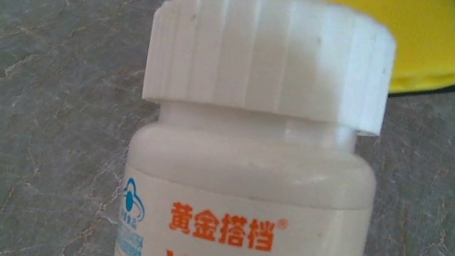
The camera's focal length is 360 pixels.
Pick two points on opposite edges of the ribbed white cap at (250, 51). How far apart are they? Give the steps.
Actual size: about 4.0 cm
Opposite edges: (151, 36), (391, 73)
Size in pixels = sqrt((391 - 151)^2 + (73 - 36)^2) = 243 px
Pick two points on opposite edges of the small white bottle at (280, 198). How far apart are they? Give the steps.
Actual size: about 4.0 cm
Opposite edges: (126, 176), (370, 212)
Size in pixels = sqrt((370 - 126)^2 + (212 - 176)^2) = 247 px
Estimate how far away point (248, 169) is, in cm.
5.0
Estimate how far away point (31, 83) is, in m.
0.32
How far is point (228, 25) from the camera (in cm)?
5.0
